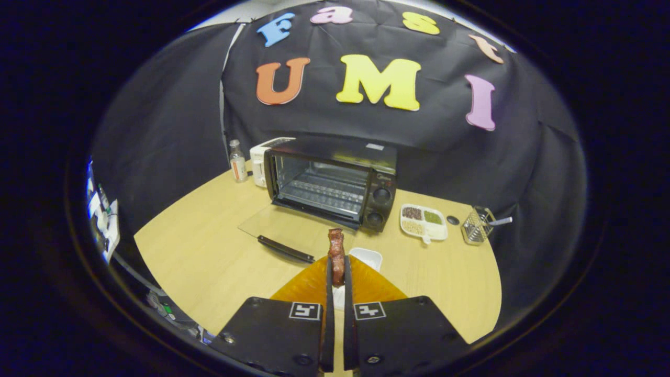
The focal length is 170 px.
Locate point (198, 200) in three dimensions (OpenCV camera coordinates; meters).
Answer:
(-0.579, 0.047, 0.503)

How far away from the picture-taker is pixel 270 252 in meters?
0.35

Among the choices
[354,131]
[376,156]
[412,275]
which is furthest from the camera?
[354,131]

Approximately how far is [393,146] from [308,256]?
1.952 ft

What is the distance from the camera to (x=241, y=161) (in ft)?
1.91

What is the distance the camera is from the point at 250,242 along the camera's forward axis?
37.1 centimetres

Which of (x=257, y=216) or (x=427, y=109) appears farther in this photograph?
(x=427, y=109)

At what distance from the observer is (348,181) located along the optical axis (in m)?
0.58

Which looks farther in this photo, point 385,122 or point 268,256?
point 385,122

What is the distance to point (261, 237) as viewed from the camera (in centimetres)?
32.3

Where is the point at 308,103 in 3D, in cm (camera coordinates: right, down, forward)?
(-14.5, -45.8, 66.5)

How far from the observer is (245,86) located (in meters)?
0.65

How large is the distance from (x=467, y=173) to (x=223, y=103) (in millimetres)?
1470

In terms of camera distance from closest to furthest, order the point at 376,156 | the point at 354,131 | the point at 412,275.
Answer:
the point at 412,275
the point at 376,156
the point at 354,131

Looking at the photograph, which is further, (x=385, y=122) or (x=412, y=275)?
(x=385, y=122)

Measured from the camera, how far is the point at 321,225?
0.44m

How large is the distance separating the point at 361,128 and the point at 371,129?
43 millimetres

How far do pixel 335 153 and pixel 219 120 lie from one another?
956mm

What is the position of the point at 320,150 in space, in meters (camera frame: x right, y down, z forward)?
(-0.049, -0.117, 0.418)

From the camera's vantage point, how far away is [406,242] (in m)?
0.40

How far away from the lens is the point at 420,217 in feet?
1.55

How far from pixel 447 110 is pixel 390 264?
2.277ft

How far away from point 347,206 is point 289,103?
62.7cm
